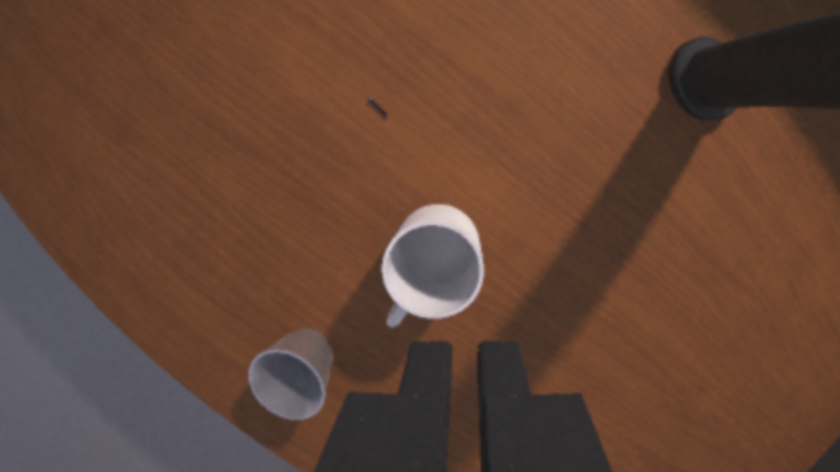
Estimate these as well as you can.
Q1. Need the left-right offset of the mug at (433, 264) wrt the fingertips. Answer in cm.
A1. 3.2 centimeters to the left

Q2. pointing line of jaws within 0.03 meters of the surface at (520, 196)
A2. no

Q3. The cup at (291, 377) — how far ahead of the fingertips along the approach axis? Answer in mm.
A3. 289 millimeters

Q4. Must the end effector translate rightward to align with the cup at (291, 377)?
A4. no

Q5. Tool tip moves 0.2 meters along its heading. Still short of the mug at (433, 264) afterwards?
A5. yes

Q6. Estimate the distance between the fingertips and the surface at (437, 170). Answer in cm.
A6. 31.8 centimeters

